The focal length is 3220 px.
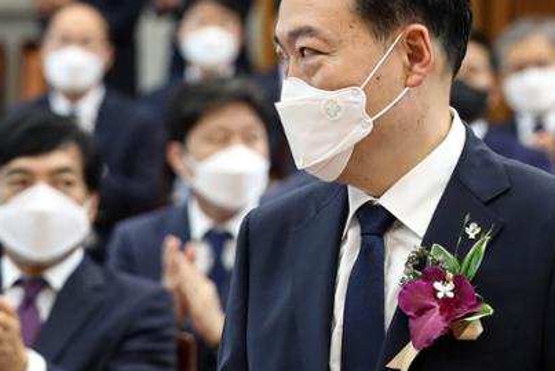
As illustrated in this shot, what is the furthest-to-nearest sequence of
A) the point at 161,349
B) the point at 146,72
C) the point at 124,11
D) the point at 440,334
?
the point at 146,72, the point at 124,11, the point at 161,349, the point at 440,334

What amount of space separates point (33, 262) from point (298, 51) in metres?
3.23

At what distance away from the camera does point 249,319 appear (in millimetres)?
4105

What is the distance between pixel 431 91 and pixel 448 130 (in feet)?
0.29

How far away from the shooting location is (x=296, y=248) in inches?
160

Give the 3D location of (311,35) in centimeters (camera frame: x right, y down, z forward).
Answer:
(4, -18, 382)

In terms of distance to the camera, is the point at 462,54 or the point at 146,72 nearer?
the point at 462,54

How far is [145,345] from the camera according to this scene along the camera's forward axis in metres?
6.71

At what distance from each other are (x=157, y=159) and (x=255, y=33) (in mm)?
6534

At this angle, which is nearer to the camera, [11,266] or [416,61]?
[416,61]

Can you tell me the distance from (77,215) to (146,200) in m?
3.68

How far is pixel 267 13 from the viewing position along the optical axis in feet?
56.8

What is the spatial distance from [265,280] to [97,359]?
2.61 metres

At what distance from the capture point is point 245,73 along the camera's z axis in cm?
1382

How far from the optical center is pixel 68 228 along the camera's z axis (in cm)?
700

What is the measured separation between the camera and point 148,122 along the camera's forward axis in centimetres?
1123

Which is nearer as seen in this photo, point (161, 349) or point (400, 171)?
point (400, 171)

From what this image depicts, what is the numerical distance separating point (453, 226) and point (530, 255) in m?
0.15

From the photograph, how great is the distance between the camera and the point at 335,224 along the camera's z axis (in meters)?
4.01

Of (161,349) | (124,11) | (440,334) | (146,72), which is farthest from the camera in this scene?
(146,72)

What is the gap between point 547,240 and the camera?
12.0ft

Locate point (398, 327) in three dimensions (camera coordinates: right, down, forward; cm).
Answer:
(14, 16, 371)

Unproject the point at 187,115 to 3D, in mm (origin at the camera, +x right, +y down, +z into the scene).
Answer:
(-246, -193, 8858)
